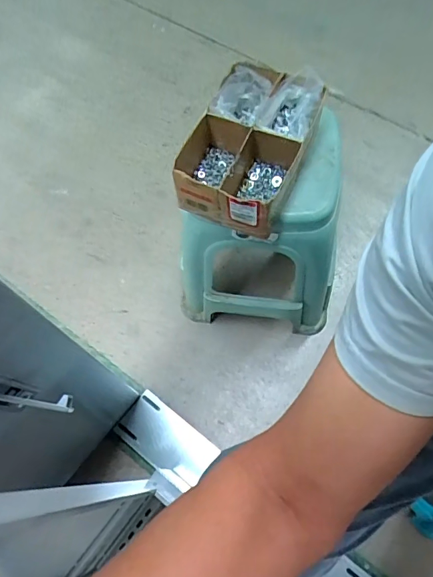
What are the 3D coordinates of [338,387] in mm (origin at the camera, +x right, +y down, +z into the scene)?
(78, 63, 276)

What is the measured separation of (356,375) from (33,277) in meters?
1.15

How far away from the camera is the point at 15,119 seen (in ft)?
4.60

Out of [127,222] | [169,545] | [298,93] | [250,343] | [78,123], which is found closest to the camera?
[169,545]

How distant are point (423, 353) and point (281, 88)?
66.7 centimetres

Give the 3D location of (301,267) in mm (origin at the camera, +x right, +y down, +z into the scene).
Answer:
(182, -45, 923)

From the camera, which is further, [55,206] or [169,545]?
[55,206]

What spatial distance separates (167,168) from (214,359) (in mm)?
651

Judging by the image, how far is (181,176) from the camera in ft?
2.28

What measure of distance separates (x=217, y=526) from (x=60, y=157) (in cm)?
138.8

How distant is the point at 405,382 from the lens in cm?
25.3

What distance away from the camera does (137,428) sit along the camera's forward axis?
1088mm

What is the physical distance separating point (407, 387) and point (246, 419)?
0.88 meters

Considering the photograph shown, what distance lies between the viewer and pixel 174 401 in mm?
1114

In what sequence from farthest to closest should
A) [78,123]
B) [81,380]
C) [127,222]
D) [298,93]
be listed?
[78,123] > [127,222] > [81,380] > [298,93]

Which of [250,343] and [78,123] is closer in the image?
[250,343]

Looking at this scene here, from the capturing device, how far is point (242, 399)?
1113 mm

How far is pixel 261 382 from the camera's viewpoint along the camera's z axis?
44.46 inches

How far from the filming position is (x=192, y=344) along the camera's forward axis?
3.845 ft

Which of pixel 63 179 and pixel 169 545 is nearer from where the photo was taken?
pixel 169 545

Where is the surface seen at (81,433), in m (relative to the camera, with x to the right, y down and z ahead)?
(-0.324, 0.350, 1.040)

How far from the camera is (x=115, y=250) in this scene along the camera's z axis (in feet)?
4.25

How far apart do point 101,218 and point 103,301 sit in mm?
266
